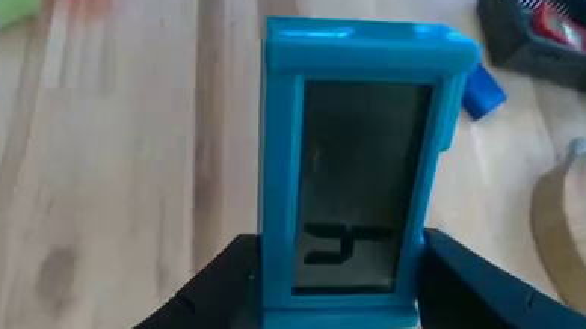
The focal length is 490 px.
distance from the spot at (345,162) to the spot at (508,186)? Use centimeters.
The distance from the spot at (345,162) to the spot at (508,186) is 33.5 cm.
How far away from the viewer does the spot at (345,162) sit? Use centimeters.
The distance between the lens and the spot at (345,162) is 8.5 cm.
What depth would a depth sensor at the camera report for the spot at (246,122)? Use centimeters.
In this image, the depth of the spot at (246,122) is roughly 31.6 cm.
